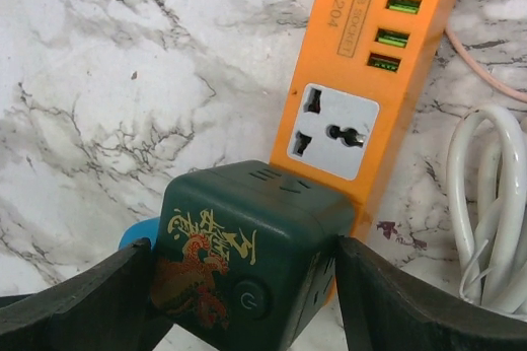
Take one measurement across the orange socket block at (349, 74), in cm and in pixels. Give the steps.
Physical size ≈ 5.3 cm
Opposite edges: (300, 56), (417, 99)
Size in pixels = √((417 - 300)² + (99 - 56)²) = 125 px
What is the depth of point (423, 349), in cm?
7.5
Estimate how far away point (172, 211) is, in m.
0.135
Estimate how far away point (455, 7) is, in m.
0.172
